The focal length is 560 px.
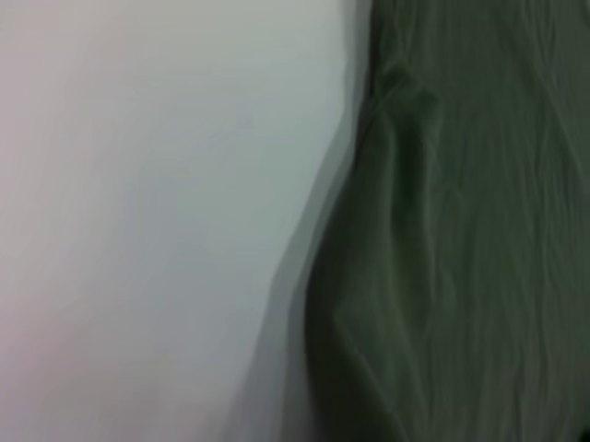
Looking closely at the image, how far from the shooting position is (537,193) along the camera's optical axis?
1.411ft

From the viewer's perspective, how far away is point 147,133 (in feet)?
0.51

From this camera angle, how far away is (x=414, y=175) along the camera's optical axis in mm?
242

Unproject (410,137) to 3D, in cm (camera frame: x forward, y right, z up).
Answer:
(23.9, 5.2, 3.7)

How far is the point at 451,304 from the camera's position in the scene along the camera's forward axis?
29.0 cm

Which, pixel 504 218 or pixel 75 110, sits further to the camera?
pixel 504 218

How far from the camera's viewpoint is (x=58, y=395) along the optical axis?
128 millimetres

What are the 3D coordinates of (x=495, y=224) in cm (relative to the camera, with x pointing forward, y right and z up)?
(35.4, 12.9, 0.0)

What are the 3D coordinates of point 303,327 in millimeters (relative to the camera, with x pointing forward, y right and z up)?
(199, 5, -37)

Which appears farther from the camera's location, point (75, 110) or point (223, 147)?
point (223, 147)

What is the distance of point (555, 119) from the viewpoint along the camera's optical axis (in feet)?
1.60

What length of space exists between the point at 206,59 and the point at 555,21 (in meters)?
0.46

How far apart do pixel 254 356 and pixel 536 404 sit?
277 millimetres

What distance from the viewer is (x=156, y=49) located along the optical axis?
0.524 feet

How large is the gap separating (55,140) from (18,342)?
4.7cm

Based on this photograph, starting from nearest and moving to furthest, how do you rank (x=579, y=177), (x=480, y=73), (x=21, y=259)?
(x=21, y=259), (x=480, y=73), (x=579, y=177)

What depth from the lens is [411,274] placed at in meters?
0.25

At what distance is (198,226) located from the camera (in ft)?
0.54

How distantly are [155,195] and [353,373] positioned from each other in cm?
10.4

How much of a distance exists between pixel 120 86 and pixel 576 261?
1.514 ft

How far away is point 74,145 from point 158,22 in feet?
0.16

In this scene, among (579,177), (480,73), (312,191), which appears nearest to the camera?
(312,191)

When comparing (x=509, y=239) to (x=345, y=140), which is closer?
(x=345, y=140)
